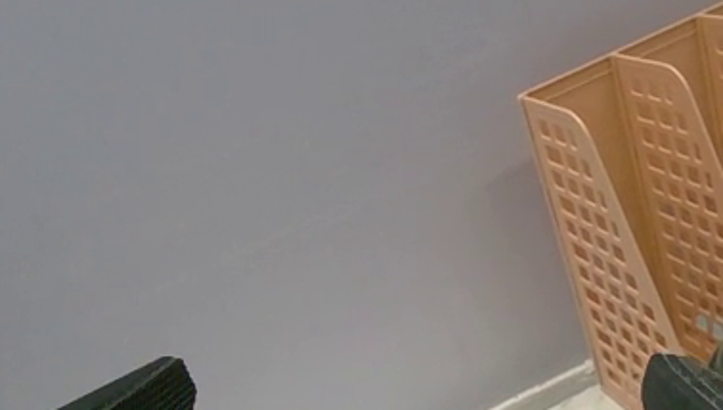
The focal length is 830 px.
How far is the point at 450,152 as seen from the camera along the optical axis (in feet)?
2.099

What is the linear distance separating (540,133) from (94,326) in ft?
1.138

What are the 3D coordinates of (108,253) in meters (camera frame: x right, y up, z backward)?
(-0.173, -0.035, -0.596)

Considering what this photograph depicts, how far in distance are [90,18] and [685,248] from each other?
450 millimetres

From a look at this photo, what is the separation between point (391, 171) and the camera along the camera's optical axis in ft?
2.071

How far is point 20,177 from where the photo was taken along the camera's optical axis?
56.5cm

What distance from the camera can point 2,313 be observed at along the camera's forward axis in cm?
59.0

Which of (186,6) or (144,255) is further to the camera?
(144,255)

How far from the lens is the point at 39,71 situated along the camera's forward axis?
0.549 m

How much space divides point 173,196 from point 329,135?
0.118 m

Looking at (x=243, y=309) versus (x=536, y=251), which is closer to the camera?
(x=243, y=309)

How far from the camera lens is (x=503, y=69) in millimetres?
630

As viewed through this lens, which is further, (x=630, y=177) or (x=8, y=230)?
(x=630, y=177)

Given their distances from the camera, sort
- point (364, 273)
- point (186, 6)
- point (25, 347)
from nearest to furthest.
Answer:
point (186, 6) < point (25, 347) < point (364, 273)

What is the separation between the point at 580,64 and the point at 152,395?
57.2cm

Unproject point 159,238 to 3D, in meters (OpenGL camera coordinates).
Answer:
(-0.139, -0.025, -0.601)

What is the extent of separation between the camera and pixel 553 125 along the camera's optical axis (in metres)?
0.561

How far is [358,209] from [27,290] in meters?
0.236

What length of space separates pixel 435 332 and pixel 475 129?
173 mm

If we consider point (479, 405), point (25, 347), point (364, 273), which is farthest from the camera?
point (479, 405)

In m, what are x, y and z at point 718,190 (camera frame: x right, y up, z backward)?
(0.247, 0.010, -0.550)

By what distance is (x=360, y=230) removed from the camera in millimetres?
640

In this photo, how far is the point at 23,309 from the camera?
593mm
